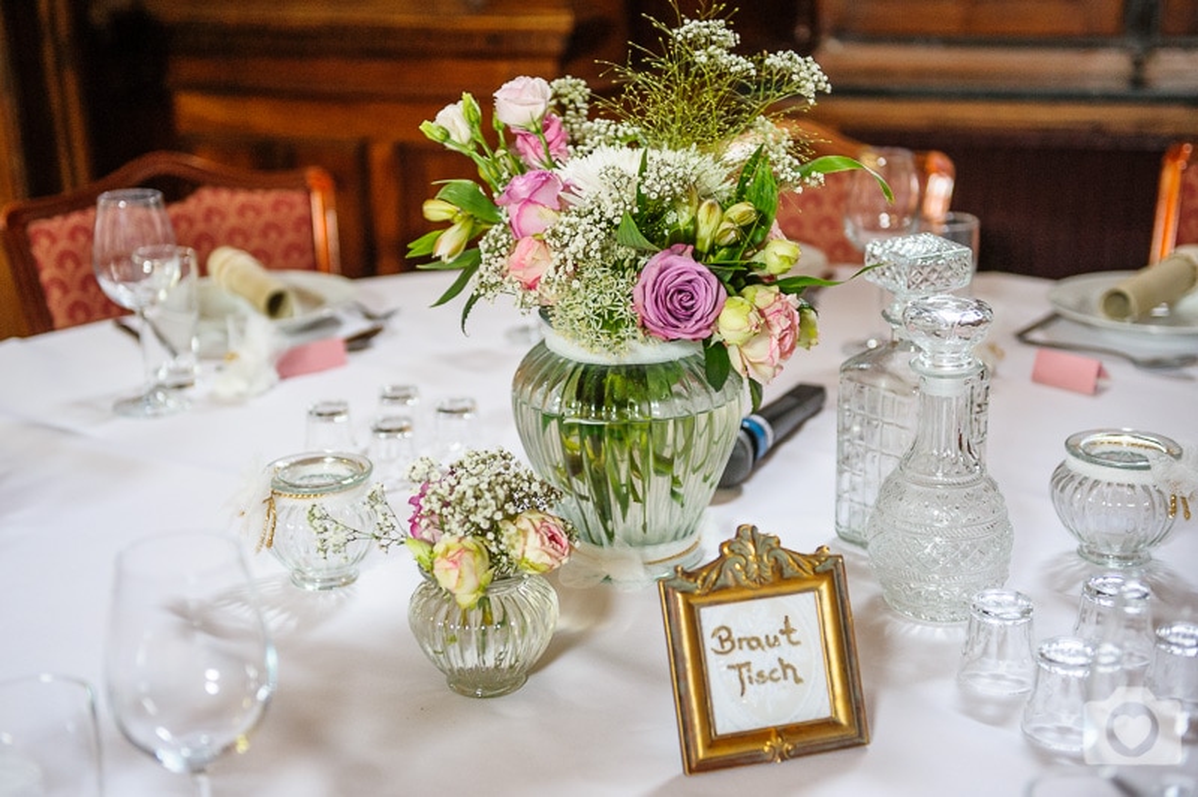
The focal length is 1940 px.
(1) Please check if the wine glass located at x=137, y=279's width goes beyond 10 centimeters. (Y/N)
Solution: N
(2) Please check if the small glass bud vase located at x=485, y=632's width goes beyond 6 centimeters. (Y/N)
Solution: Y
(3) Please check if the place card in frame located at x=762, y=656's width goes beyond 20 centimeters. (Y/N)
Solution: N
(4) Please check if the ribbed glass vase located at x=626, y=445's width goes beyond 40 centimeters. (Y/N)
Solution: N
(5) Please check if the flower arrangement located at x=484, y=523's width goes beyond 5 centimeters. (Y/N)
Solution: Y
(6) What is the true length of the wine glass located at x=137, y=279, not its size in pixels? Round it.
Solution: 0.22 meters.
